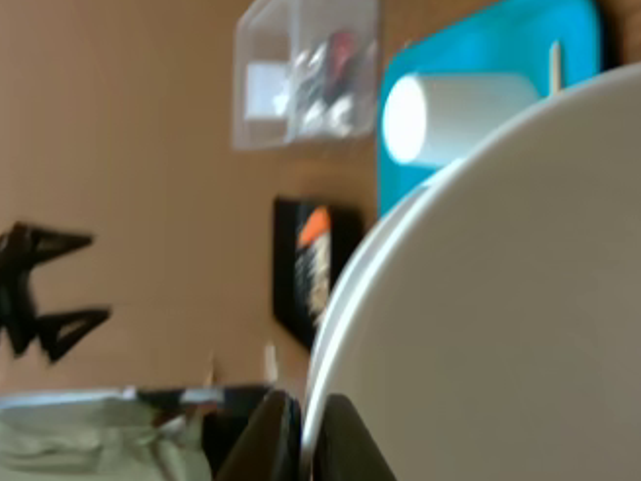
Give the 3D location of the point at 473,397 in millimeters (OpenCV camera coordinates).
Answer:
(28, 29, 120)

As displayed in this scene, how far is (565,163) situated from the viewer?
0.109 meters

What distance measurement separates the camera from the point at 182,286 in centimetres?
103.3

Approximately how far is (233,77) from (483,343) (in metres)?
0.960

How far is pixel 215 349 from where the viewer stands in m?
1.058

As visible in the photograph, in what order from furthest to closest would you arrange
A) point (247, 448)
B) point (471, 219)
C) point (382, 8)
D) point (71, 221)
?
point (71, 221) > point (382, 8) > point (471, 219) > point (247, 448)

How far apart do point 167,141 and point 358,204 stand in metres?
0.422

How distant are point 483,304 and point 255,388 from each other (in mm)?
1007

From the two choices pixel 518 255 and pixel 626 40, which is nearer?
pixel 518 255

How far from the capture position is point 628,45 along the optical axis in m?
0.341

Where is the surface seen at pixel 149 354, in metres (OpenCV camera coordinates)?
(-0.274, 0.182, 1.024)

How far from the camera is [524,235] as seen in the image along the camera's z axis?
4.45 inches

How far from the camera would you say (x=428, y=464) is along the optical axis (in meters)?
0.123

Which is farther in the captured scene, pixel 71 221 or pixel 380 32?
pixel 71 221

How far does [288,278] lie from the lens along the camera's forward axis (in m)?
0.956

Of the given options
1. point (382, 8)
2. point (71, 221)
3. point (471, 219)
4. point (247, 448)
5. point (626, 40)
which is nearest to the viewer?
point (247, 448)

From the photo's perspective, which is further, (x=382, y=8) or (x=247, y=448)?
(x=382, y=8)

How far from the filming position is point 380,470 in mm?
70

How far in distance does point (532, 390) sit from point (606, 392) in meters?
0.014

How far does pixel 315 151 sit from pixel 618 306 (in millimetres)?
768

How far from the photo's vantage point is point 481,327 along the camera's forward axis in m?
0.117

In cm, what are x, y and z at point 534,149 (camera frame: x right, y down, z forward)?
(3.6, -1.6, 10.8)
